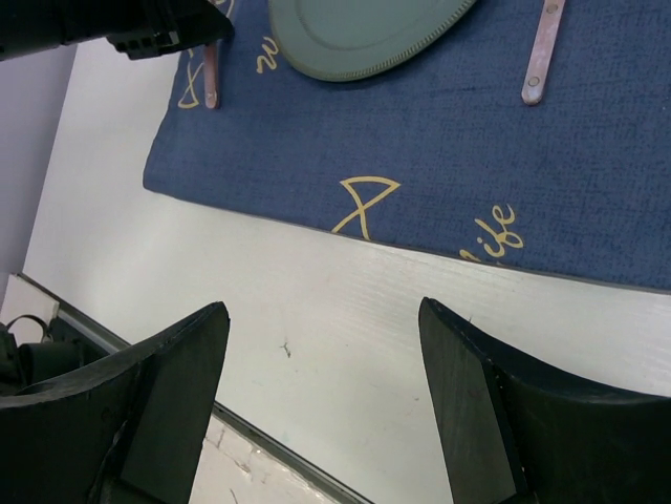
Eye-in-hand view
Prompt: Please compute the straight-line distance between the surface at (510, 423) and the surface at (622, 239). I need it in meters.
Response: It comes to 0.188 m.

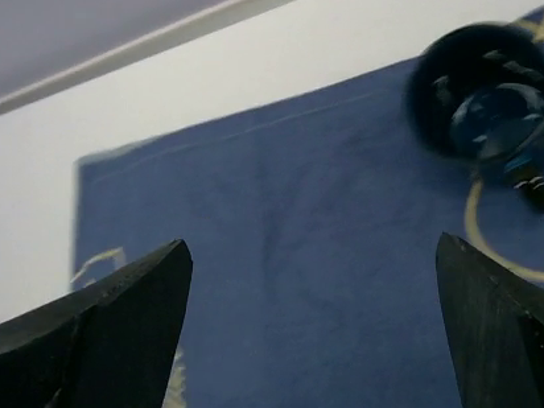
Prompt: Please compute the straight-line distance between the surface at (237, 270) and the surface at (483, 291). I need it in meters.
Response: It comes to 0.361 m.

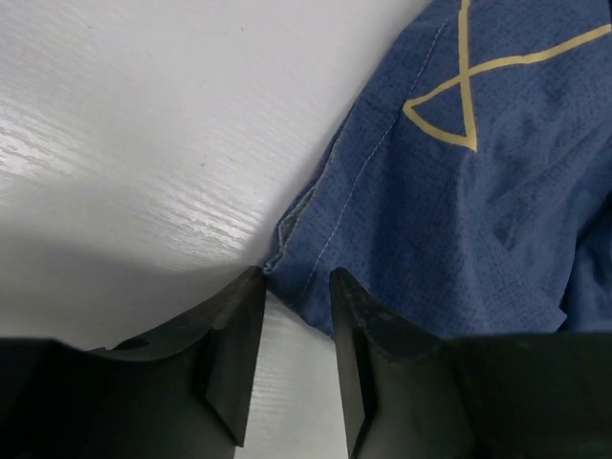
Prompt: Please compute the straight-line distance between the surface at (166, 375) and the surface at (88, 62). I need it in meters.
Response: It comes to 0.095 m.

